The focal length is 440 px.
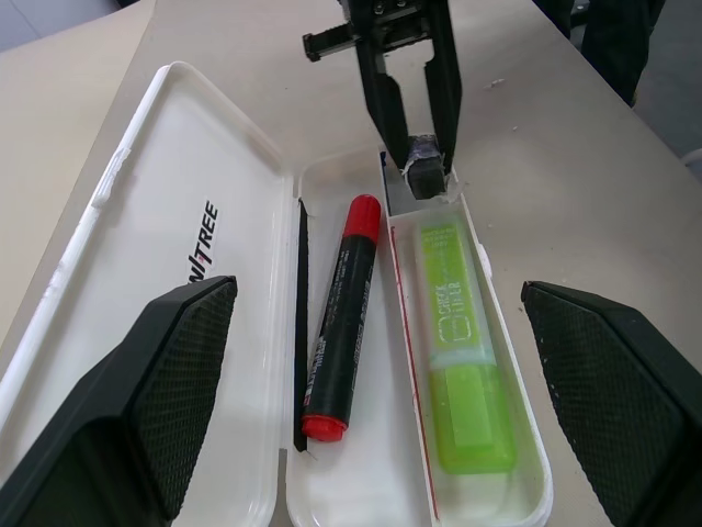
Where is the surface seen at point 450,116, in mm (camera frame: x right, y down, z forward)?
(47, -69, 200)

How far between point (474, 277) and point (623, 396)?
0.13 metres

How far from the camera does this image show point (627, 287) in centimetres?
18.3

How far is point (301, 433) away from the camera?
17.6 cm

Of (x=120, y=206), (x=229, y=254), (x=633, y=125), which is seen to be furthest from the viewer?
(x=633, y=125)

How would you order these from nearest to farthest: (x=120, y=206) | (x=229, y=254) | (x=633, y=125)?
(x=120, y=206) → (x=229, y=254) → (x=633, y=125)

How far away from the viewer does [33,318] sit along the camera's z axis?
0.12 meters

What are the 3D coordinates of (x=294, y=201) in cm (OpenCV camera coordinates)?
(-3.2, -3.7, 25.0)

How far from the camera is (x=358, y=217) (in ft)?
0.74

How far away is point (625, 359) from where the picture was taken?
67 millimetres

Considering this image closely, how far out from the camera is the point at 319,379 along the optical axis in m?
0.18

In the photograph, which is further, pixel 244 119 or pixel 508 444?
pixel 244 119

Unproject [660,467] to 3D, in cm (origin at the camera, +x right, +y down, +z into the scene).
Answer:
(4.4, 2.8, 6.0)

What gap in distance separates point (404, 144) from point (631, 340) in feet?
0.52

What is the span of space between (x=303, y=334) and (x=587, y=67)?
10.04 inches

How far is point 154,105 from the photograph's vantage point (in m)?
0.17

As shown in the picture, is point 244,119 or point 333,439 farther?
point 244,119

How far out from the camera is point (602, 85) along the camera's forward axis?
0.27 meters

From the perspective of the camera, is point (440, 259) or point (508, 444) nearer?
point (508, 444)

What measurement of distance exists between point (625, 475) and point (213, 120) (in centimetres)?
21.1

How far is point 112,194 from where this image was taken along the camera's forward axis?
0.15m

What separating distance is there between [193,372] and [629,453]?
0.07 metres

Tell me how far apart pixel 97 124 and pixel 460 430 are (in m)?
0.43
